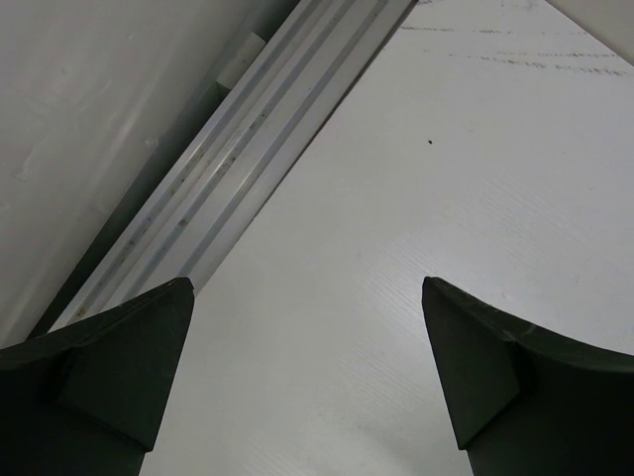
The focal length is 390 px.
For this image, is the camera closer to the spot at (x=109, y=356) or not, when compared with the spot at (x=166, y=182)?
yep
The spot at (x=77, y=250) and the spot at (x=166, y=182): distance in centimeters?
Roughly 11.3 cm.
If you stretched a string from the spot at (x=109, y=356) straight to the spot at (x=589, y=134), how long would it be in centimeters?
About 49.2 cm.
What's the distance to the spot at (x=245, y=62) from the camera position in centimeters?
44.4 cm from the camera.
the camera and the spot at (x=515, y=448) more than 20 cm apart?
nope
